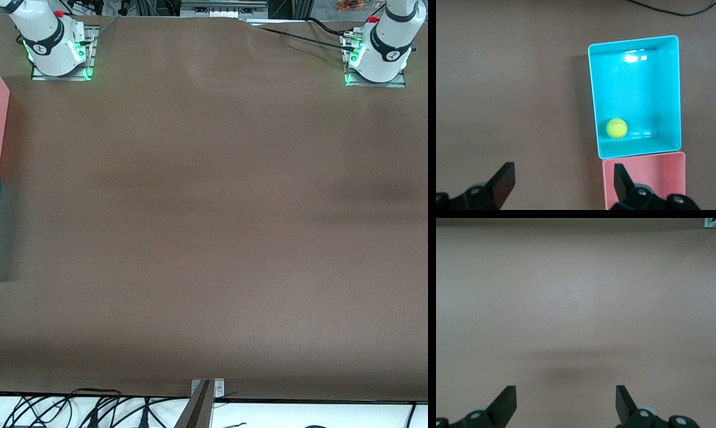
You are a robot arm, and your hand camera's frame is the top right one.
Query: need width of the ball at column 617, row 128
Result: 2.5 inches
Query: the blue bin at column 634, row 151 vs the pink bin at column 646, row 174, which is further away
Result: the pink bin
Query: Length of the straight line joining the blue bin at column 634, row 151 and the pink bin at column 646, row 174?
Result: 6.3 inches
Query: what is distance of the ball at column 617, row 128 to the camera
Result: 20.1 inches
